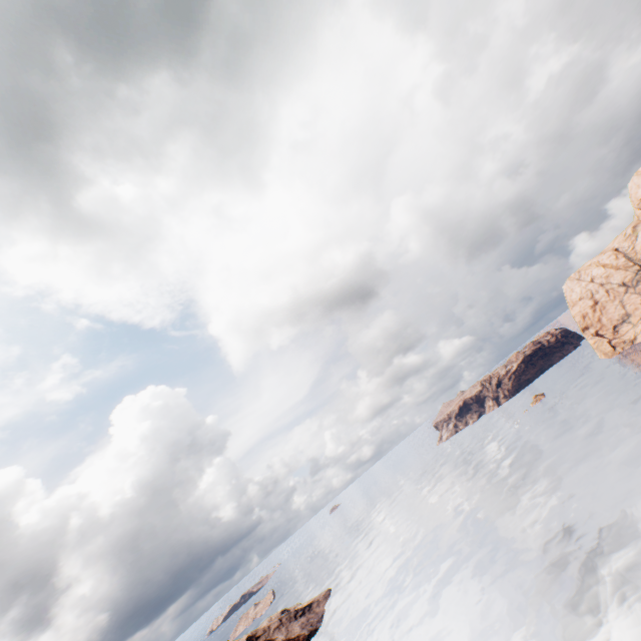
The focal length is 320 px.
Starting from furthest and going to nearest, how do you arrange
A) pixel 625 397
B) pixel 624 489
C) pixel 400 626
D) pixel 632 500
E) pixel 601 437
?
pixel 625 397 → pixel 601 437 → pixel 400 626 → pixel 624 489 → pixel 632 500

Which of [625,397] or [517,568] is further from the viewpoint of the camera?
[625,397]

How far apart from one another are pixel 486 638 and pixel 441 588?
786 inches

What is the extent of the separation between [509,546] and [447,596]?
14322mm

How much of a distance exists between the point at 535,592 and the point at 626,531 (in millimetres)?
14432

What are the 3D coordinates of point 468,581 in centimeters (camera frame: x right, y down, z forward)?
(2626, 4638, 5697)

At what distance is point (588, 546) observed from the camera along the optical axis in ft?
144

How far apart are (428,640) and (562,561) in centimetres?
2472

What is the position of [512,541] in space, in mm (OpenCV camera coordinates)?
(34616, 39858, 57844)

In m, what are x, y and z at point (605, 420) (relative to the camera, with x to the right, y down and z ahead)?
(64.01, 22.39, 72.00)

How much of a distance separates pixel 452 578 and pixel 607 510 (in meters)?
30.8

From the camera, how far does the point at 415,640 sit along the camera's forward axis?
53.4 metres

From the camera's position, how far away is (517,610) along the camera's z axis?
43375mm

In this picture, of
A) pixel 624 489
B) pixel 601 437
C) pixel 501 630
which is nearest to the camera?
pixel 501 630

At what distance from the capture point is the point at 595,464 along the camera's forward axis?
5991 centimetres

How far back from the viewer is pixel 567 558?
44.9 m

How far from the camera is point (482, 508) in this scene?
78562 millimetres

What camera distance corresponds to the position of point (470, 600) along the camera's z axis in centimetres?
5216

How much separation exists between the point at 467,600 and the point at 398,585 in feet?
93.4

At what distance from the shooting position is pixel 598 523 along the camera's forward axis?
46438mm

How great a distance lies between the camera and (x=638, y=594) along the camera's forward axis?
33625mm

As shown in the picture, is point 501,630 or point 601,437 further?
point 601,437
